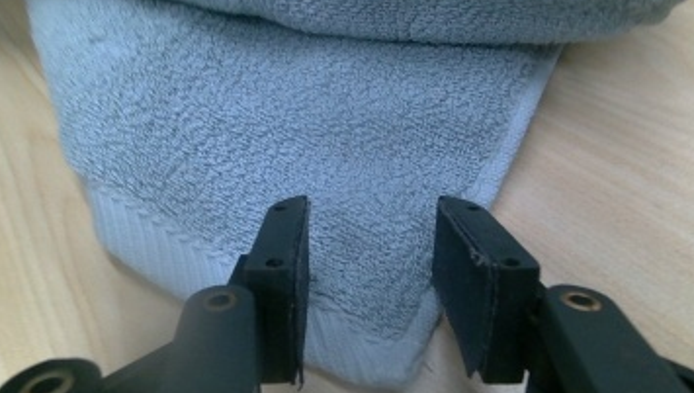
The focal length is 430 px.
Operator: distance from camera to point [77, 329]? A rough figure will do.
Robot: I'd say 12 cm.
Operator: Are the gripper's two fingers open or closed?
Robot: The two fingers are open, with a gap between them.
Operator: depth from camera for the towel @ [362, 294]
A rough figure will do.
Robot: The towel @ [362, 294] sits about 9 cm away.
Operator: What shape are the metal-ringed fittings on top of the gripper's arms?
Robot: Round, like rings
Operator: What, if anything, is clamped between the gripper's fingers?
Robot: Nothing is clamped between the fingers; the blue cloth is just lying beneath them.
